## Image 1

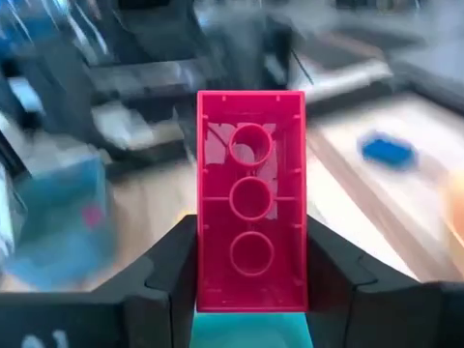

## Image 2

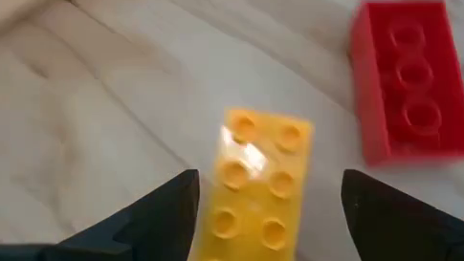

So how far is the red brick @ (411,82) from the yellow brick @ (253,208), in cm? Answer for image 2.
around 7.3 centimeters
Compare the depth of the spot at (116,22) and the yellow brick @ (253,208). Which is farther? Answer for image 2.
the spot at (116,22)
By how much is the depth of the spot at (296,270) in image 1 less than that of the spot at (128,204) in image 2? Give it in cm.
3.2 centimeters
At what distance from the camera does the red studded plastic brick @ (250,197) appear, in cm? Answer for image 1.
around 9.9 centimeters
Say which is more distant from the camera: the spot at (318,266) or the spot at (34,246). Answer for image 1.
the spot at (34,246)
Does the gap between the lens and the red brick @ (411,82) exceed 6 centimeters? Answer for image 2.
yes
